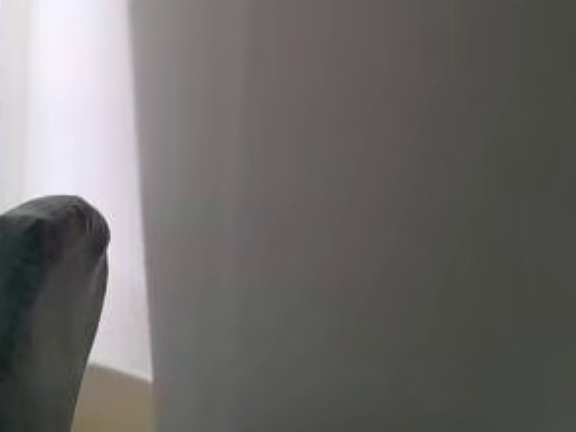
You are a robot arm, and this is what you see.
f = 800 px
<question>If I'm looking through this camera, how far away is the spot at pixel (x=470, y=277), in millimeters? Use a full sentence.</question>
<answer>The spot at pixel (x=470, y=277) lies at roughly 69 millimetres from the camera.</answer>
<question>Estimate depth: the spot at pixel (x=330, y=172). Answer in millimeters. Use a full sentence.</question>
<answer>The spot at pixel (x=330, y=172) lies at roughly 72 millimetres from the camera.</answer>
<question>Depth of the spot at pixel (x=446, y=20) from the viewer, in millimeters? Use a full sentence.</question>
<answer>In this image, the depth of the spot at pixel (x=446, y=20) is roughly 63 millimetres.</answer>
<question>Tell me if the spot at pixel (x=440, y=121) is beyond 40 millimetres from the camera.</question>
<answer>yes</answer>
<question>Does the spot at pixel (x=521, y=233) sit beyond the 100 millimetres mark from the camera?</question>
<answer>no</answer>
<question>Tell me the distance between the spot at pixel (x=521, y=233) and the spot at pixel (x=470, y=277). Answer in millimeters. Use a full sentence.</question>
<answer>A straight line from the spot at pixel (x=521, y=233) to the spot at pixel (x=470, y=277) would be 6 millimetres long.</answer>
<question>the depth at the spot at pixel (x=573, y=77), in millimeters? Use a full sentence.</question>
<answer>The image puts the spot at pixel (x=573, y=77) at a depth of 63 millimetres.</answer>
